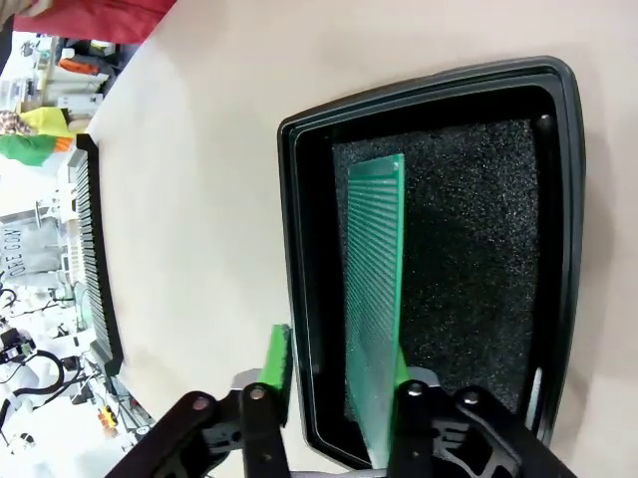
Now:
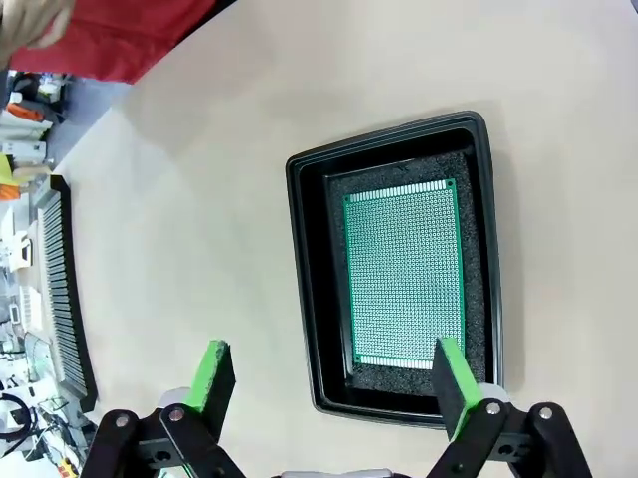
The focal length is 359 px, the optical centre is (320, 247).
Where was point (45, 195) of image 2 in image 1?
[75, 154]
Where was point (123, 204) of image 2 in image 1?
[138, 167]
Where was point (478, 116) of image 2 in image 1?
[563, 66]
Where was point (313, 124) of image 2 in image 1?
[324, 75]
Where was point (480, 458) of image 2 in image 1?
on the gripper
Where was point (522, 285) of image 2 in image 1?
[599, 343]
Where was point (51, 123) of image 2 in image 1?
[107, 76]
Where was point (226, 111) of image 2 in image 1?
[230, 60]
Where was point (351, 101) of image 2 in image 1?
[373, 41]
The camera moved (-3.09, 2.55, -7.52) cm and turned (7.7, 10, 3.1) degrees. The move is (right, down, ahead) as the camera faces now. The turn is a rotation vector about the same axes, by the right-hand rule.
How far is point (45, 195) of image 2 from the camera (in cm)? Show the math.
Same point in image 1: (75, 154)
Lens distortion: too large to triangulate
Depth by eye ≈ 59.2 cm
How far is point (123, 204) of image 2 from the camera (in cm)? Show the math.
Same point in image 1: (138, 167)
Lens distortion: too large to triangulate
Depth by eye ≈ 45.8 cm
